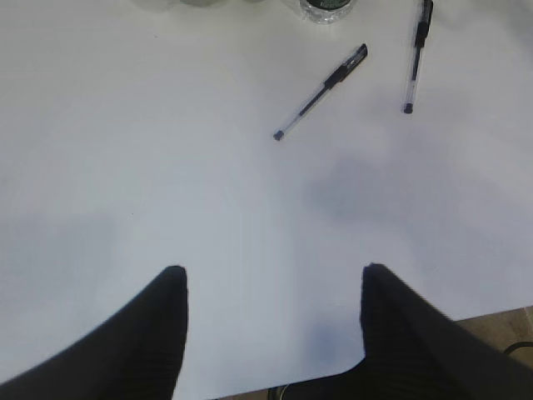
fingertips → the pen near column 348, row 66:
38.0 cm.
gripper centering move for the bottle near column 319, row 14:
Right by 5.3 cm, then up by 8.6 cm.
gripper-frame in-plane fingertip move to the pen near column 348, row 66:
Right by 8.5 cm, then up by 3.4 cm.
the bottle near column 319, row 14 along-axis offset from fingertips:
39.3 cm.
